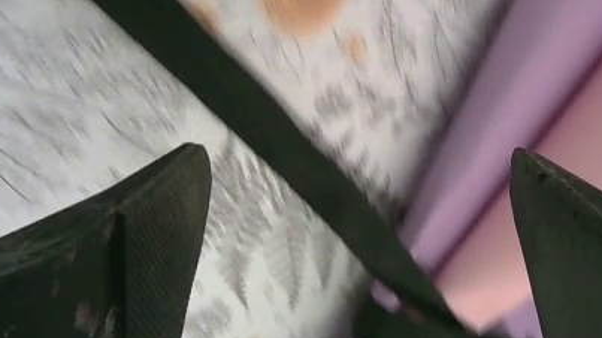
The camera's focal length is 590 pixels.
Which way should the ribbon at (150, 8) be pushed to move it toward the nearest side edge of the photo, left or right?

left

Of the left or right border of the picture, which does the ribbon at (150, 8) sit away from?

right

